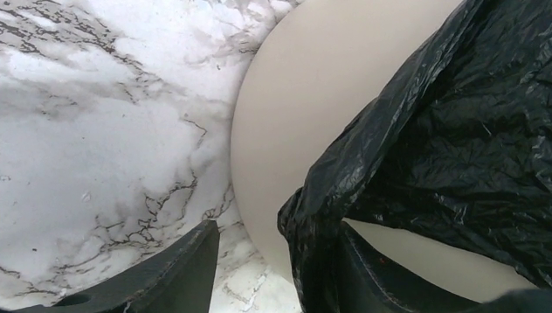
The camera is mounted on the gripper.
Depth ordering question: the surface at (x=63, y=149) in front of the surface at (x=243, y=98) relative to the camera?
Yes
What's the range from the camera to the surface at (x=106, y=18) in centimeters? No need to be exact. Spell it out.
Seventeen centimetres
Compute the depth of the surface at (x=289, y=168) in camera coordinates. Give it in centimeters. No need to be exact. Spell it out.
Eighteen centimetres
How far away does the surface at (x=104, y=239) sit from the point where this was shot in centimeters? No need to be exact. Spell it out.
Eighteen centimetres
